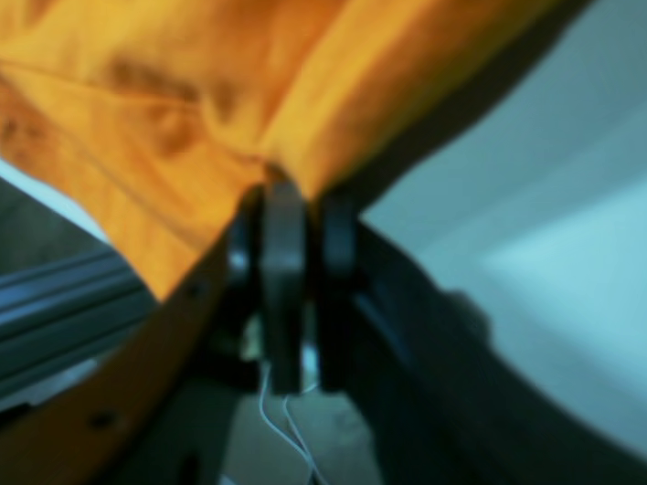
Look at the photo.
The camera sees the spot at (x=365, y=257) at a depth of 9 centimetres.
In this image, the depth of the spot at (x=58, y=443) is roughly 5 centimetres.
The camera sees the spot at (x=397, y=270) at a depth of 9 centimetres.
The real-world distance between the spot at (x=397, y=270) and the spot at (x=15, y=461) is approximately 6 centimetres.
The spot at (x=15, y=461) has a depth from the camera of 5 centimetres.
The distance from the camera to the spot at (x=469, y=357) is 7 centimetres.
